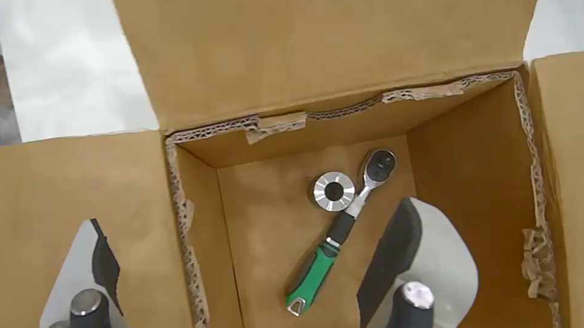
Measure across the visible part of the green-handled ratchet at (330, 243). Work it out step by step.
Physical span ≈ 20.7 cm
Edge pixels: (289, 311), (388, 150)
Apparent span = √((388 − 289)² + (311 − 150)²) = 189 px
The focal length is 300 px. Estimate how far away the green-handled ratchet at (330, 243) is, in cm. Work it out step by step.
Depth = focal length × physical span ÷ apparent span = 300 × 20.7 ÷ 189 = 32.9 cm
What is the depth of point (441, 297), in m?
0.080
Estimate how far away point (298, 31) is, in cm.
16.3
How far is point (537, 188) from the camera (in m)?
0.181
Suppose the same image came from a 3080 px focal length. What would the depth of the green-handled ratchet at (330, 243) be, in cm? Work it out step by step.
Depth = focal length × physical span ÷ apparent span = 3080 × 20.7 ÷ 189 = 337.3 cm
